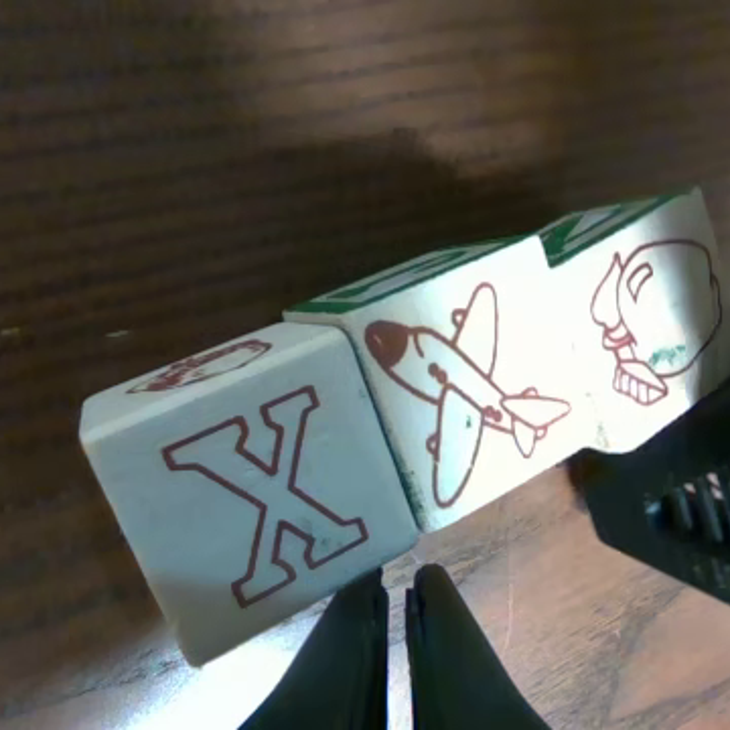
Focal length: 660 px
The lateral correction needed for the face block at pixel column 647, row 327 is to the right.
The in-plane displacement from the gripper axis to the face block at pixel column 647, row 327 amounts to 3.7 centimetres to the right and 3.5 centimetres up.
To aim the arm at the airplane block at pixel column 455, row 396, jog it 0.8 centimetres to the right and 3.2 centimetres up.
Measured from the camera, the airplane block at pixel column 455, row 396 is 8.4 centimetres away.
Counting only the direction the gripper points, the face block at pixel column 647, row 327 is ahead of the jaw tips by 1.9 centimetres.
